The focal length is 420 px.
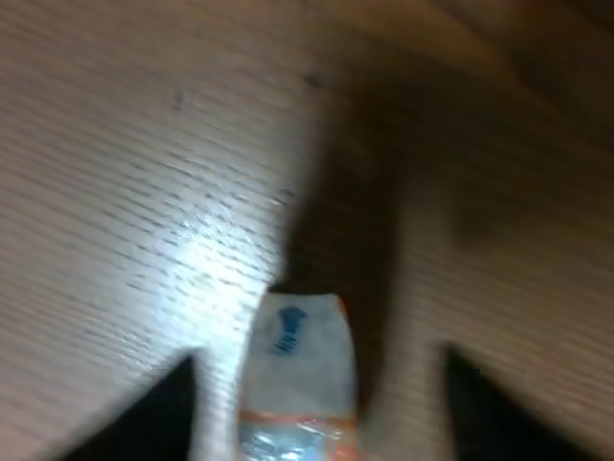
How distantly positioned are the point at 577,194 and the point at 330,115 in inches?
2.82

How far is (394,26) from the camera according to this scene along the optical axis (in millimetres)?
105

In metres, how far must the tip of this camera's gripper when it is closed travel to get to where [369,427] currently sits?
0.061

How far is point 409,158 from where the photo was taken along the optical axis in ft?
0.375

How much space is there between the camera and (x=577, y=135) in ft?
0.356

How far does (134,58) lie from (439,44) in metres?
0.081

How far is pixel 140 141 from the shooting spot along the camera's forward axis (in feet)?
0.392

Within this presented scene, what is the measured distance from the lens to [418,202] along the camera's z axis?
118 mm

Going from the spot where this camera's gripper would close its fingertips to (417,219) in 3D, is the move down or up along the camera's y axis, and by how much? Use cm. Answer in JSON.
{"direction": "up", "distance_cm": 3.8}

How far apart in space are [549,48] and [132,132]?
11.4cm

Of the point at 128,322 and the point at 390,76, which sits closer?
the point at 390,76

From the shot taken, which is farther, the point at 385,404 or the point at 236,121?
the point at 385,404

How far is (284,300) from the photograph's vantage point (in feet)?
0.415

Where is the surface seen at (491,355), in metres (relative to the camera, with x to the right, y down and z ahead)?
(0.059, 0.039, 0.130)

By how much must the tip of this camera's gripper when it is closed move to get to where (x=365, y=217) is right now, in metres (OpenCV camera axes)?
(0.016, -0.038, 0.026)

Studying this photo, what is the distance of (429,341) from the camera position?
131 millimetres

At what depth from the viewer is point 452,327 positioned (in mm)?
128

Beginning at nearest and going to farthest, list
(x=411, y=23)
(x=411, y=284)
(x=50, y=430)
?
(x=411, y=23) < (x=411, y=284) < (x=50, y=430)

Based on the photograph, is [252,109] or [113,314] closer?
[252,109]

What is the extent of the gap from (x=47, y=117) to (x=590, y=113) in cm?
15.0

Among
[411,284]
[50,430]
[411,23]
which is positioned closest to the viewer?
[411,23]

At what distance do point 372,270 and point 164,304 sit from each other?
0.068 metres

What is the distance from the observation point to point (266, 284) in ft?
0.425

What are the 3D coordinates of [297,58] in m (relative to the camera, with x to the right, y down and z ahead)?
(-0.002, -0.045, 0.109)

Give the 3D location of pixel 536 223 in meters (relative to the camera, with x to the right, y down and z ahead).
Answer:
(0.065, -0.002, 0.117)

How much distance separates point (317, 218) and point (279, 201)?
1.2 cm

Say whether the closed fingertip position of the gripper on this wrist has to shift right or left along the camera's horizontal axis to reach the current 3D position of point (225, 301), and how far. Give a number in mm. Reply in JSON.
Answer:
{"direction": "left", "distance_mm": 27}
